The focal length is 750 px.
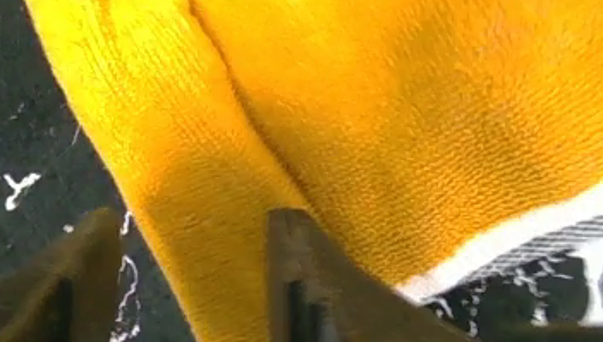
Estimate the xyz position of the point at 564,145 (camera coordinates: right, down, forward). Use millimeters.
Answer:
(44, -5, 131)

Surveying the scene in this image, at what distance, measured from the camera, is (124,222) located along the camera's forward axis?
187mm

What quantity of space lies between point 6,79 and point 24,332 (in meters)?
0.130

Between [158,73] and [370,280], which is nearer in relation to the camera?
[370,280]

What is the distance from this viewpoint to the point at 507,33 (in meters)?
0.129

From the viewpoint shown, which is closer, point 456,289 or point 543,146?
point 543,146

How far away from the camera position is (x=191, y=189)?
15.5cm

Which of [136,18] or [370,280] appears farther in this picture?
[136,18]

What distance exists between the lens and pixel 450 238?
14.2 centimetres

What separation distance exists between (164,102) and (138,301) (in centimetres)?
6.1

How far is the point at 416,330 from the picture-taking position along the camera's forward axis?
8.5 centimetres

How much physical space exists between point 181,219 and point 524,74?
0.240 ft

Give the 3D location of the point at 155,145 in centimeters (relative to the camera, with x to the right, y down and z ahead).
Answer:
(-3.1, -0.5, 15.5)

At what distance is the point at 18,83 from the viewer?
19.2cm

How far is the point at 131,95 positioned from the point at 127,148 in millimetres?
11

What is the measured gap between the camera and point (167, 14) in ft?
0.504

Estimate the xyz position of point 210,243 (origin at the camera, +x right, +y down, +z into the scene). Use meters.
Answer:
(-0.019, 0.015, 0.155)

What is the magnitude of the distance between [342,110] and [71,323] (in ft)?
0.219

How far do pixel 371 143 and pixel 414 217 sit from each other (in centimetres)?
1.6

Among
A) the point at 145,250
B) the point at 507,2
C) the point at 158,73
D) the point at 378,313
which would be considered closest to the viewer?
the point at 378,313

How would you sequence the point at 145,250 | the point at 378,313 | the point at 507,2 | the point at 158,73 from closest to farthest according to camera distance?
1. the point at 378,313
2. the point at 507,2
3. the point at 158,73
4. the point at 145,250

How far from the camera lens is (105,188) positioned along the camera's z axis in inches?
7.39

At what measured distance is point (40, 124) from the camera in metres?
0.192
